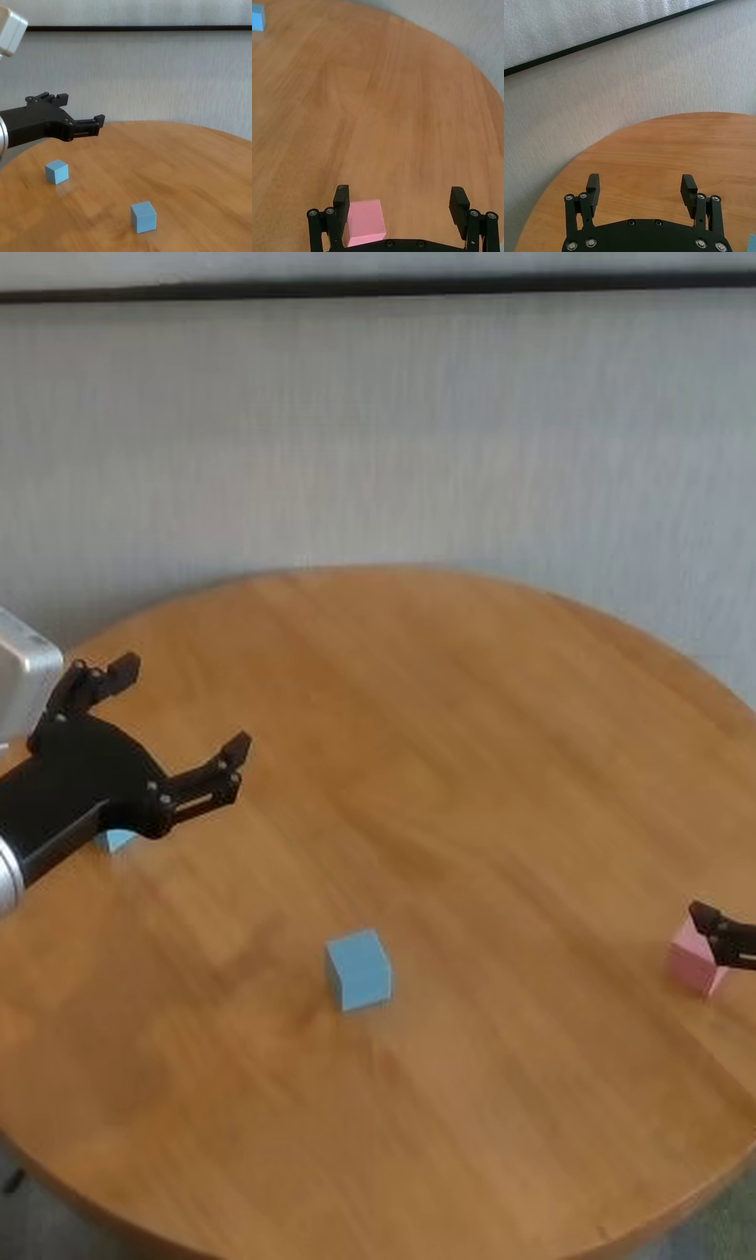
Looking at the pink block located at (365, 222) and pixel (261, 183), what sits nearer the lens is the pink block located at (365, 222).
Pixel (304, 8) is more remote from the camera than pixel (455, 120) by 14.0 cm.
The estimated depth of pixel (330, 142) from the camera is 29.1 cm.
The real-world distance between pixel (455, 120) and the pink block located at (365, 222) is approximately 21.5 cm.
